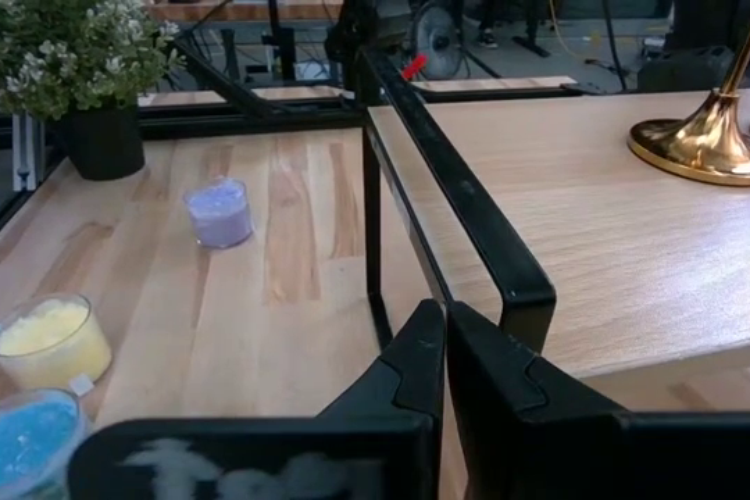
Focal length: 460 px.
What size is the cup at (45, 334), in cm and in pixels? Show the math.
Physical size ≈ 6.5 cm
Edges: (20, 305), (90, 388)
Size in the image = √((90 − 20)² + (388 − 305)²) = 109 px
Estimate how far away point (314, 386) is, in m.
0.278
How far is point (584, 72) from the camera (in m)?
3.568
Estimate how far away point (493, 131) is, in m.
0.235
